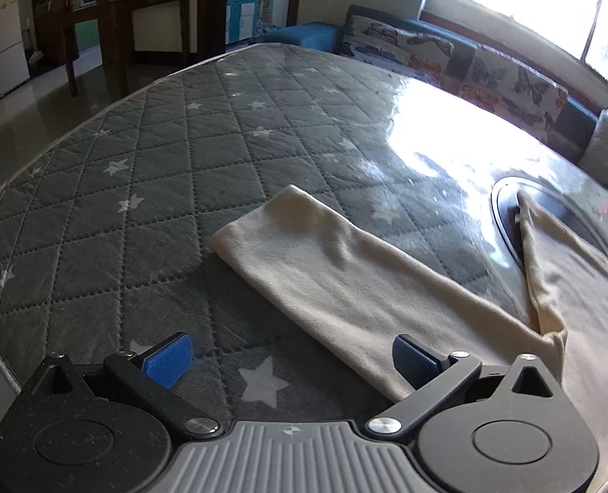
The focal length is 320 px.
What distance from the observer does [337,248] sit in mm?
211

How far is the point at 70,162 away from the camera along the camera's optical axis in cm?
25.6

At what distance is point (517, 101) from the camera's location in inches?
50.36

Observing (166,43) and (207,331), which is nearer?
(207,331)

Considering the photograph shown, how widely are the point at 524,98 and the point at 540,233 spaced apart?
1.616 metres

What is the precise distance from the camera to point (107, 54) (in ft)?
6.550

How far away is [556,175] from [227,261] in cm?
48.7

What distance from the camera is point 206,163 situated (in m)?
0.261

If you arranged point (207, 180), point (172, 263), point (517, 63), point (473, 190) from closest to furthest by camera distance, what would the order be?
point (172, 263), point (207, 180), point (473, 190), point (517, 63)

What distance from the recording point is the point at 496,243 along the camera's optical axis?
23.6cm

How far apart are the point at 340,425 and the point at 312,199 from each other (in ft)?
0.613

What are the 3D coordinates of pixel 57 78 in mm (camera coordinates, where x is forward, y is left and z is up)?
(2295, 2715, 1938)

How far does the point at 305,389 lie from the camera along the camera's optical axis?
0.483 feet

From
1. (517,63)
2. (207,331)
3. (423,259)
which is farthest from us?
(517,63)

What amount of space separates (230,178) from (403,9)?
6.294 feet

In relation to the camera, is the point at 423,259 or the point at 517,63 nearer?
the point at 423,259

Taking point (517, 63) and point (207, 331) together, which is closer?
point (207, 331)

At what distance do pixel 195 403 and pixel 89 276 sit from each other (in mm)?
115

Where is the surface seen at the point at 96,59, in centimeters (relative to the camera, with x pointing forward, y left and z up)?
(248.7, 229.9, 215.5)

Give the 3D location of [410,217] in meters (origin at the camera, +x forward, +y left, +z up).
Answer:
(0.241, -0.086, 0.023)

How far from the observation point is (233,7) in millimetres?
2360

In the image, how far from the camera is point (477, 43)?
4.235 feet

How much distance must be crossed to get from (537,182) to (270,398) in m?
0.414
